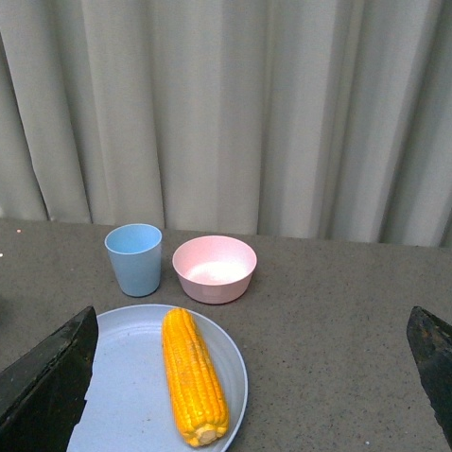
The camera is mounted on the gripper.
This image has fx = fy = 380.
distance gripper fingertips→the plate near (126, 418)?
I estimate 13.1 inches.
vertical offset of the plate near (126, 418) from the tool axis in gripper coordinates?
Move the gripper 11.0 inches down.
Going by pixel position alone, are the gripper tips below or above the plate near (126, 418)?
In the camera image, the gripper tips are above the plate near (126, 418).
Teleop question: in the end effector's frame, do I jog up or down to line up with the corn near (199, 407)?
Go down.
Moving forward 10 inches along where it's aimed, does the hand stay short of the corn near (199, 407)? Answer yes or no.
No.
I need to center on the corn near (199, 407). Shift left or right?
Pretty sure it's left.
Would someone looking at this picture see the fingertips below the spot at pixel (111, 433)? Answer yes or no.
No.
